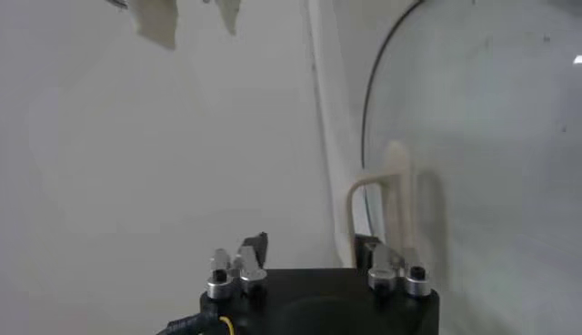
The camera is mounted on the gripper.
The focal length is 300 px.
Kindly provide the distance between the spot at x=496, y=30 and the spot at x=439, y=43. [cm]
4.4 centimetres
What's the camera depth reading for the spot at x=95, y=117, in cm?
52.3 centimetres
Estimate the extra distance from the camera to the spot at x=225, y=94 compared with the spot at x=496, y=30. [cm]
40.9 centimetres
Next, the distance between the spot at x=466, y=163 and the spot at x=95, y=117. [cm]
57.9 centimetres
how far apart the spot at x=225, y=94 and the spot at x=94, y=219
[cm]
34.0 centimetres
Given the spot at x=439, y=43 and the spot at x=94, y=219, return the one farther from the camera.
The spot at x=94, y=219
